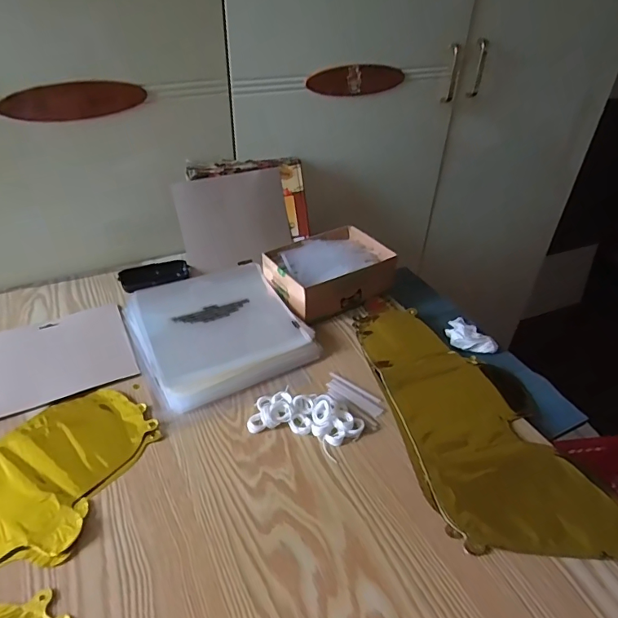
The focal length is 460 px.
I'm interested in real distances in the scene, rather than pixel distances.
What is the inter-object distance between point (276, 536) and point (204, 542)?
0.070m

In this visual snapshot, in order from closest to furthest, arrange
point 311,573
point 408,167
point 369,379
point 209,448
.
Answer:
point 311,573, point 209,448, point 369,379, point 408,167

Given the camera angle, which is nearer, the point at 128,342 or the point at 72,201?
the point at 128,342

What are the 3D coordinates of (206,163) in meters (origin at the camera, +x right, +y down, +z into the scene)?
(-0.180, -0.256, 0.810)

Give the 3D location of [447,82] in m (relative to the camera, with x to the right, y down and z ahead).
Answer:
(0.274, -0.449, 0.912)

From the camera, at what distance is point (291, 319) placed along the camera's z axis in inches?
26.61

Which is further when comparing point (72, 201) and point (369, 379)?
point (72, 201)

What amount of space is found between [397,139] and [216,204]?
0.470 metres

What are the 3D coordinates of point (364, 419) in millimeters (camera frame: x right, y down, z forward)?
(69, 137, 569)

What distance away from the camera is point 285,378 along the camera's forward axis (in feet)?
2.048

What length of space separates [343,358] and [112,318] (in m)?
0.357

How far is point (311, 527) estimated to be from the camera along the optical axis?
463 millimetres

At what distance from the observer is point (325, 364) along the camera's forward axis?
64.6cm

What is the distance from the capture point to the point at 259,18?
937 mm

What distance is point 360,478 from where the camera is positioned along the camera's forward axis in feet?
1.673

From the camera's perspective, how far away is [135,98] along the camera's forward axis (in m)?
0.704

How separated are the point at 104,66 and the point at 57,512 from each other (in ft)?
2.084

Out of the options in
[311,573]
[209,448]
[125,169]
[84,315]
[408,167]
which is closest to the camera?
[311,573]

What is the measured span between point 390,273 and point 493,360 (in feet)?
0.681

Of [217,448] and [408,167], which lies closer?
[217,448]

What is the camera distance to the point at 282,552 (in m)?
0.443

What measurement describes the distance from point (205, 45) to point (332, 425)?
0.614 metres

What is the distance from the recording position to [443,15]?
0.840 m
